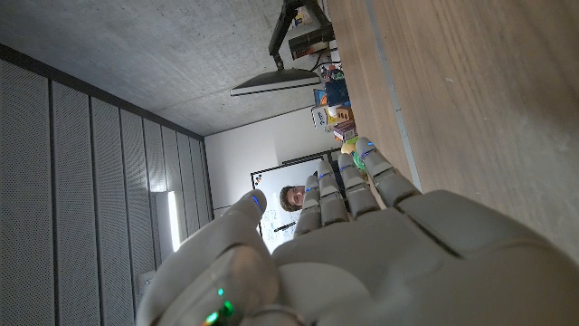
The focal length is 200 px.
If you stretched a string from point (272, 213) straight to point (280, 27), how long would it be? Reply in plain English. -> Around 1520mm.
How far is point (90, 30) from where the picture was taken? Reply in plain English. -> About 1029mm from the camera.
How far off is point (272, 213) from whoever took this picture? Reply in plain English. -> 2029mm.
